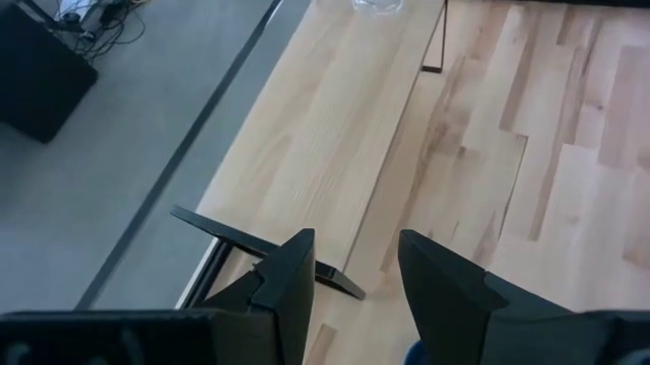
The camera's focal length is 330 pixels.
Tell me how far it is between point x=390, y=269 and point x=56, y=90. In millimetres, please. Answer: 2485 millimetres
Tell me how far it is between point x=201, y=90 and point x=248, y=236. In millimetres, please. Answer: 1869 millimetres
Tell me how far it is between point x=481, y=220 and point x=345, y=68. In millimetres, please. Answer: 276 millimetres
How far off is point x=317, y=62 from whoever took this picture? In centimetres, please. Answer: 44.5 centimetres
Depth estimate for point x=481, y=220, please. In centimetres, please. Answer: 45.0 centimetres
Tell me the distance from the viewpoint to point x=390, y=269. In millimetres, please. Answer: 454 millimetres
